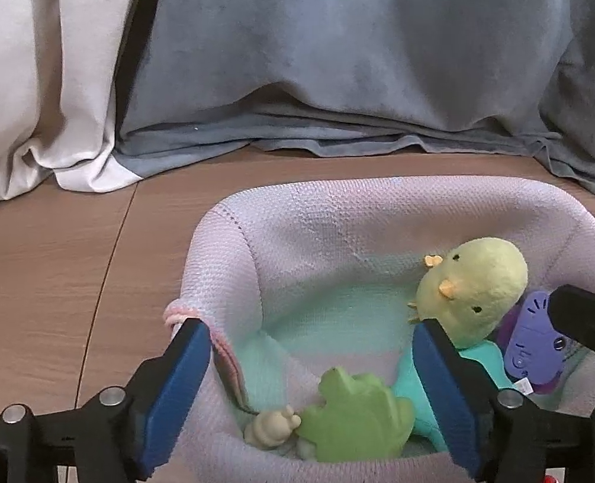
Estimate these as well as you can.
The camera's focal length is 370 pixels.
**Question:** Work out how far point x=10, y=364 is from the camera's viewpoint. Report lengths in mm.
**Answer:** 217 mm

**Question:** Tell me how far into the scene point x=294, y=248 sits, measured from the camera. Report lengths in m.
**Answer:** 0.186 m

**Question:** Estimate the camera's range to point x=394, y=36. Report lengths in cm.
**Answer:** 33.8 cm

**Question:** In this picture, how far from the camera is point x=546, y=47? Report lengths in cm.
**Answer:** 28.4 cm

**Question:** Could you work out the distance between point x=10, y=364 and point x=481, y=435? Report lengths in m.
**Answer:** 0.319 m

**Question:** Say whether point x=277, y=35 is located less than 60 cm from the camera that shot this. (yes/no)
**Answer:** yes

